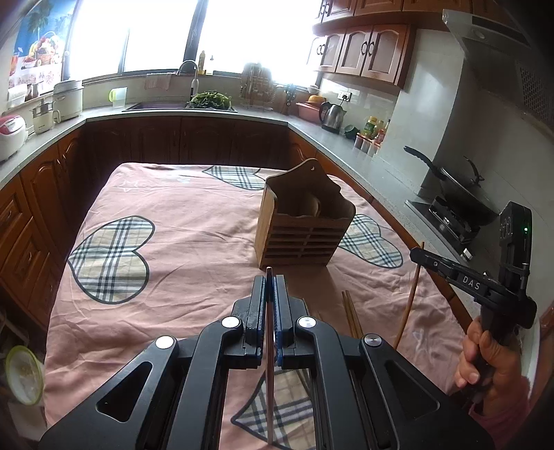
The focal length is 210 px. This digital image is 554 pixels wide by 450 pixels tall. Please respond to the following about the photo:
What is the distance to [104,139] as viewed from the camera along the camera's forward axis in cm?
103.0

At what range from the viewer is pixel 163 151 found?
1247mm

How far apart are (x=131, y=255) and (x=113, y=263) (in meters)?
0.04

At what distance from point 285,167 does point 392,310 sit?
1.21 meters

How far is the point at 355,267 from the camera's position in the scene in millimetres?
424

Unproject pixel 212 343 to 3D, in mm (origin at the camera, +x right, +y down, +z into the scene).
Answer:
(-18, 39, 62)

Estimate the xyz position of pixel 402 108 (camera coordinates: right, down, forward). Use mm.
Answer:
(696, -611, 807)

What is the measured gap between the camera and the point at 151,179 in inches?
20.56

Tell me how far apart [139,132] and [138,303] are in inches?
50.36

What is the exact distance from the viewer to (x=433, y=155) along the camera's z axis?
2.259ft

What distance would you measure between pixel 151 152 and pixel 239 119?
62.9 cm

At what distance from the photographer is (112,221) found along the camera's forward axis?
36.5cm

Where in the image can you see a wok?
(461, 187)

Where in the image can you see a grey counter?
(346, 145)

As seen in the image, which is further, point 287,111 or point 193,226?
point 287,111

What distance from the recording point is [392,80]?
30.08 inches

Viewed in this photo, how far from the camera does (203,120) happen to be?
3.935 feet

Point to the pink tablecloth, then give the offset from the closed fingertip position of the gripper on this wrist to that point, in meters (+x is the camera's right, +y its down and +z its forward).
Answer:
(180, 242), offset (-0.157, -0.006, 0.240)

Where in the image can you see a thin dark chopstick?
(269, 363)

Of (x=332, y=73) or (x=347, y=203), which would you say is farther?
(x=332, y=73)

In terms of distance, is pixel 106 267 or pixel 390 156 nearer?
pixel 106 267

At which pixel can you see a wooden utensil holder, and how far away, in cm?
(305,222), 32.6 cm
